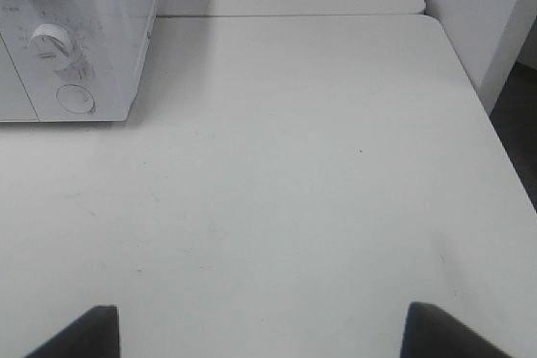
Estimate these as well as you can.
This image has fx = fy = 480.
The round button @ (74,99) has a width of 36 mm.
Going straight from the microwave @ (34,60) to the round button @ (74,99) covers 51 mm.
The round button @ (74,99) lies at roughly 492 mm from the camera.
